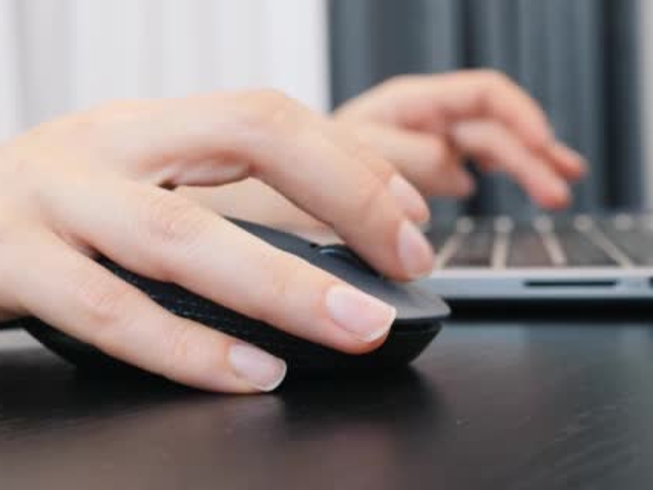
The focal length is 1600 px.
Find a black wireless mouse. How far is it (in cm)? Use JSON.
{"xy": [272, 339], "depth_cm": 36.4}
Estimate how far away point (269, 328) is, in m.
0.36
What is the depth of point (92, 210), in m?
0.37
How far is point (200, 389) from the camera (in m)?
0.36
